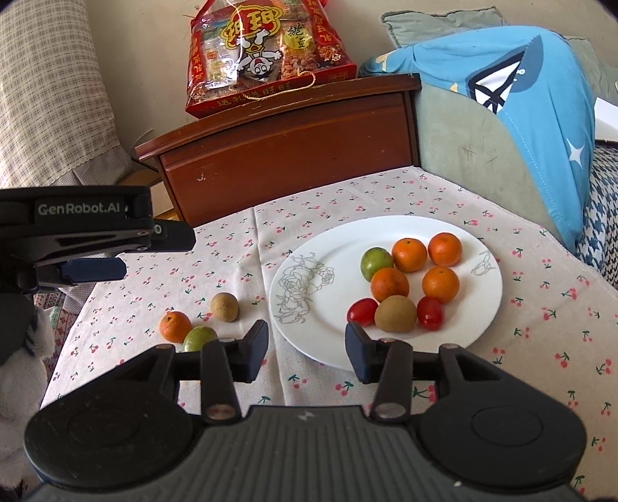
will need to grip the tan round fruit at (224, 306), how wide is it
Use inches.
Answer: ~1.1 in
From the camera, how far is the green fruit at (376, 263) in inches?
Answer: ~9.3 in
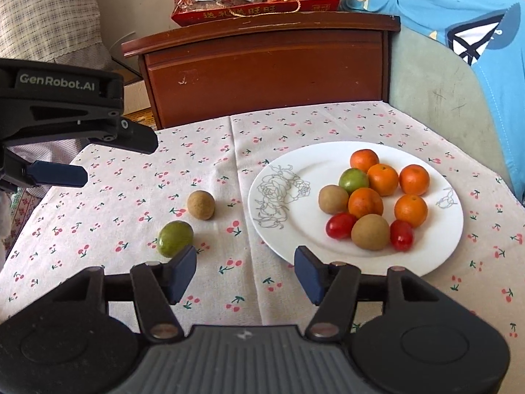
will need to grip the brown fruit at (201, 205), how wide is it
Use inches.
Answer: ~1.1 in
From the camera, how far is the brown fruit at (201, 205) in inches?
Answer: ~9.7 in
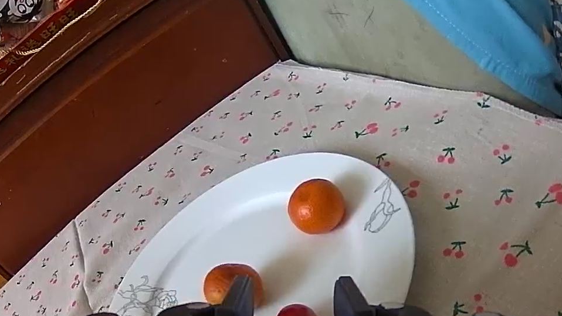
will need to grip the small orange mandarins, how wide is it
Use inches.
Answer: ~1.3 in
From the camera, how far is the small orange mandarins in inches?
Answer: ~9.3 in
